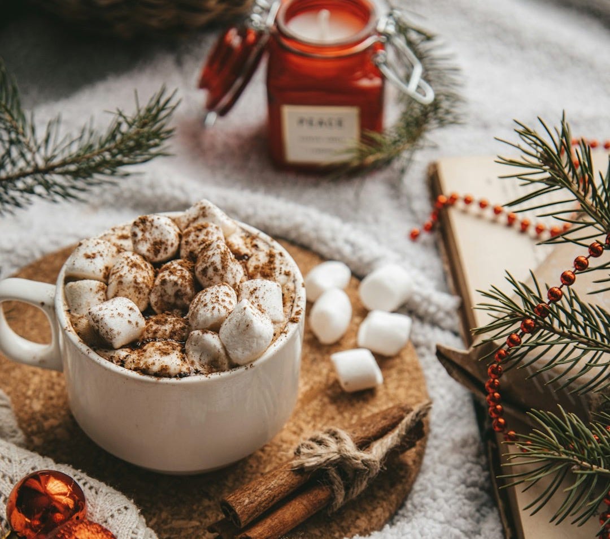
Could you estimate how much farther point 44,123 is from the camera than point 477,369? Approximately 149mm.
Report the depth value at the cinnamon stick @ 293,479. It's 415mm away.
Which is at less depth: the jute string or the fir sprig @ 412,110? The jute string sits closer.
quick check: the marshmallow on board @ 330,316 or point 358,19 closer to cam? The marshmallow on board @ 330,316 sits closer.
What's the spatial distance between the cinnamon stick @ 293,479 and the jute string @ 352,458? About 23mm apart.
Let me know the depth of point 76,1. Point 76,1 sits about 582mm away.
